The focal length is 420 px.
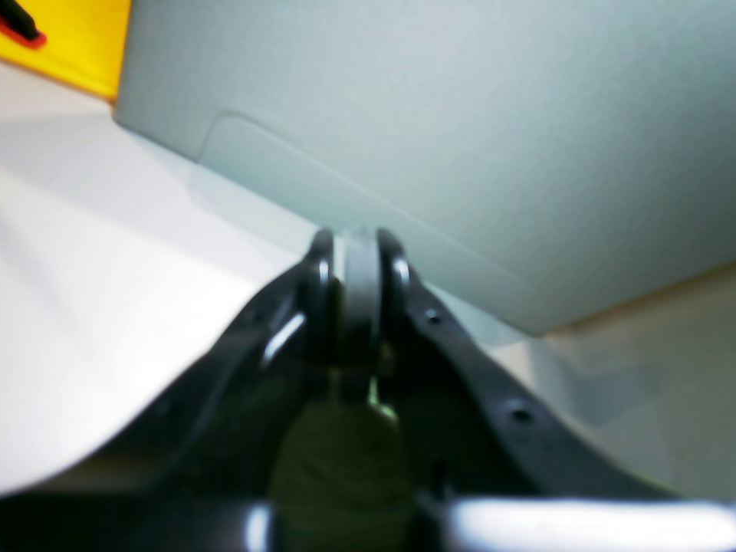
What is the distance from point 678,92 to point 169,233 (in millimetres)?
510

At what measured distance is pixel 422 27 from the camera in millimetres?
362

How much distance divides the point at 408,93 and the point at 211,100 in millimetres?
202

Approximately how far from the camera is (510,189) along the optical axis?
0.49 m

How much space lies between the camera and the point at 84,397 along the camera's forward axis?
317 millimetres

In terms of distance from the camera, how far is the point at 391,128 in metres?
0.44

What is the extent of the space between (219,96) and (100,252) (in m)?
0.20

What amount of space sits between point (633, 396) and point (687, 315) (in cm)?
15.6

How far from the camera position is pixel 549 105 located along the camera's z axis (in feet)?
1.35

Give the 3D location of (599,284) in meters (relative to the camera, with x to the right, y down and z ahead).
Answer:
(0.335, 0.012, 0.621)

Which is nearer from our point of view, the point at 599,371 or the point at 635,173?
the point at 635,173

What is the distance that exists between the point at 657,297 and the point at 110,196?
825mm

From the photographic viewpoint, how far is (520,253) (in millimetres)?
577

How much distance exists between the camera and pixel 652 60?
374 millimetres

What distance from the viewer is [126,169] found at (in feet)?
1.44

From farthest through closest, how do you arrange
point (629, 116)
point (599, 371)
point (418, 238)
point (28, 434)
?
point (599, 371)
point (418, 238)
point (629, 116)
point (28, 434)

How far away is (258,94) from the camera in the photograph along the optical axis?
0.42m

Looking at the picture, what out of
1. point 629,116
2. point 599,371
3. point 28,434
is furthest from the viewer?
point 599,371

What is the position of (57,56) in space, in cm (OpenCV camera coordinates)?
(-34.7, -24.5, 44.4)

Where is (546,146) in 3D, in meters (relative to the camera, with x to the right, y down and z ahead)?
(0.186, -0.135, 0.448)

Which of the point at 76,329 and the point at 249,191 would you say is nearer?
the point at 76,329

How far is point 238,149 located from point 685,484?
0.78m

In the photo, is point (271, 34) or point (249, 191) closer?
point (271, 34)
